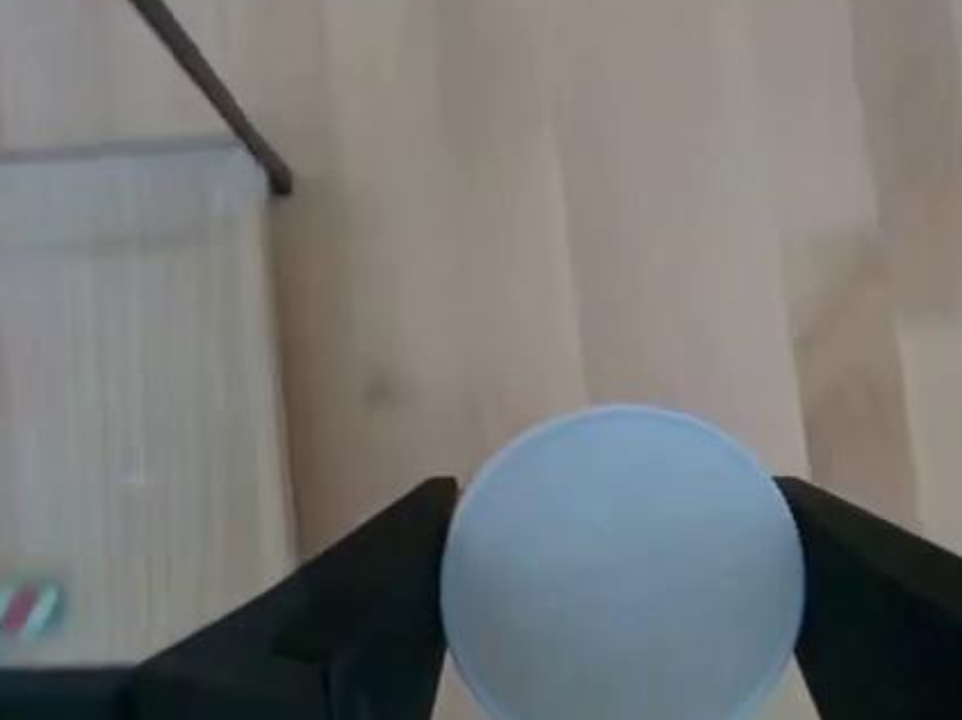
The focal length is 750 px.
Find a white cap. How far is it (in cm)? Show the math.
Position in the image: (621, 563)
Edges: (443, 587), (803, 587)
Span in pixels = 803 - 443 = 360 px
True span ~ 4.4 cm
Distance from the camera = focal length * true span / span in pixels = 750 * 4.4 / 360 = 9.2 cm
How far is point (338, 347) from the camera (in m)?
0.32
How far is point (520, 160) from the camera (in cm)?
32.5
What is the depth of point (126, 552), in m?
0.27
